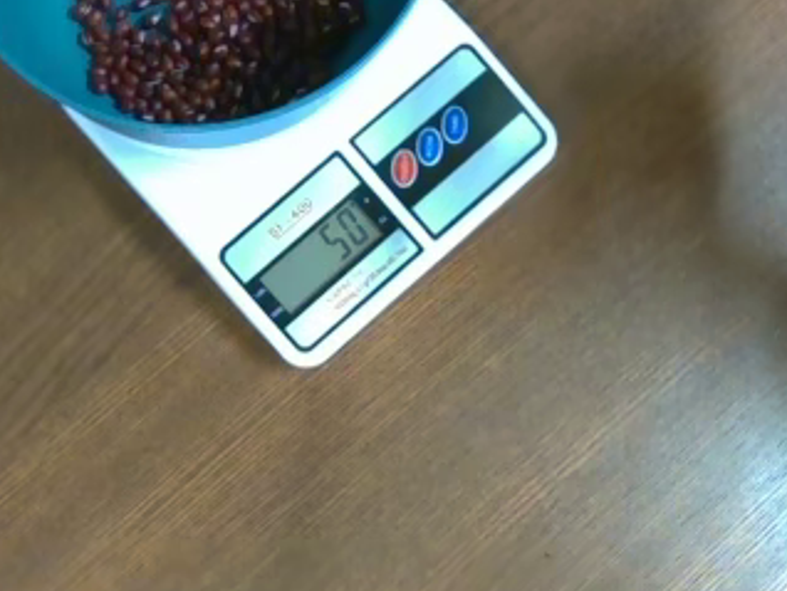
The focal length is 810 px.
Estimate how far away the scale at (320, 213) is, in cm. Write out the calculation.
Physical size ≈ 15.3 cm
Edge pixels: (185, 245), (454, 12)
Size in pixels = √((454 - 185)² + (245 - 12)²) = 356 px
Distance from the camera = focal length × physical size / size in pixels = 810 × 15.3 / 356 = 34.8 cm
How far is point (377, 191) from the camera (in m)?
0.338
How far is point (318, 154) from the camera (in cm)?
33.6
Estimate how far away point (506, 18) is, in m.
0.366
